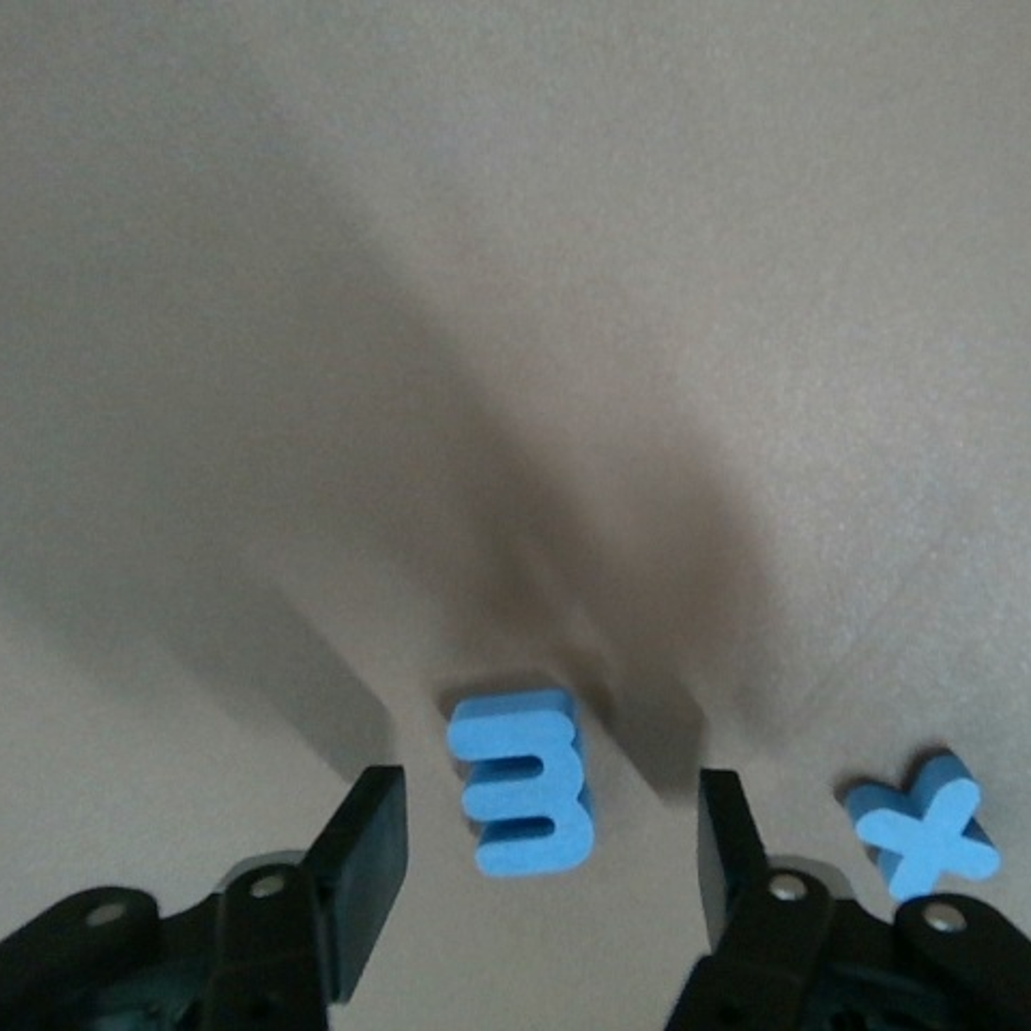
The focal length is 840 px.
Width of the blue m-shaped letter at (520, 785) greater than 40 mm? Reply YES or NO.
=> NO
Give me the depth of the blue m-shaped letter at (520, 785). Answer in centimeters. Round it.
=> 16 cm or so.
